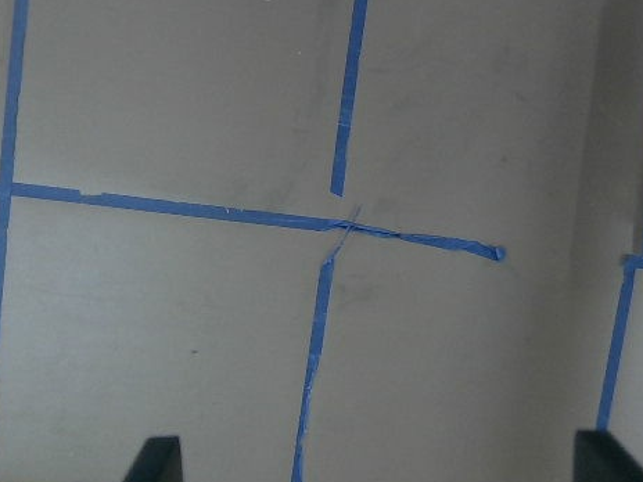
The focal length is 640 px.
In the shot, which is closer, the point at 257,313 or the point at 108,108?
the point at 108,108

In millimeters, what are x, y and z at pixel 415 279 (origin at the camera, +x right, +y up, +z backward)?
(74, -30, -511)

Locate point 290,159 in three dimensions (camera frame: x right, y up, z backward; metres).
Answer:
(-0.024, 0.062, -0.486)

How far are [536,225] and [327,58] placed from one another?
0.211 metres

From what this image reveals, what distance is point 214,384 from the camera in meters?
0.512

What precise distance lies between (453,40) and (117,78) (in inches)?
10.02

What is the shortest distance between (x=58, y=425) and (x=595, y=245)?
1.466ft

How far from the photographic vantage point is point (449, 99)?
0.493m

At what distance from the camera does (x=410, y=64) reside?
48.7 cm

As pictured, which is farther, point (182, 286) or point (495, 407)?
point (495, 407)

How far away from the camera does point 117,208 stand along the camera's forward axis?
0.484 meters

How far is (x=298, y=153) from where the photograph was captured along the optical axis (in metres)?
0.486

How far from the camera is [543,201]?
1.672 feet

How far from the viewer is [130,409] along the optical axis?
0.510 meters

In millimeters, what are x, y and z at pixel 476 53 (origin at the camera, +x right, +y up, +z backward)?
(119, 144, -489)

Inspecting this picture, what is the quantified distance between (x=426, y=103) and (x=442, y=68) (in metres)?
0.029

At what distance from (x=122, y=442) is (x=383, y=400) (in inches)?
8.23

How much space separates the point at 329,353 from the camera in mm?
514

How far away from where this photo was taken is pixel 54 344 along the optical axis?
496 millimetres

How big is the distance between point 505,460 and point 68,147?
42.7 cm
